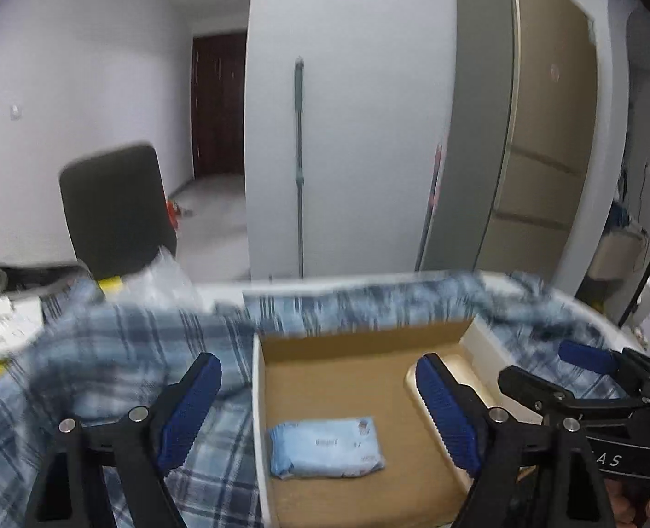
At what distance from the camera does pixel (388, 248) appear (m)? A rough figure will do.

The camera is 1.47 m from pixel (388, 248).

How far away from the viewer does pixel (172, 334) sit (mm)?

222 mm from the camera.

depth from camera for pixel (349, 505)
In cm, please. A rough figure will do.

That's 15 cm.

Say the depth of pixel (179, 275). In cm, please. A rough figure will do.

Around 33 cm.

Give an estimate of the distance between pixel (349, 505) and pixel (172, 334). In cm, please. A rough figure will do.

roughly 21 cm

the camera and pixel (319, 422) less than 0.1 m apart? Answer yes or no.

No

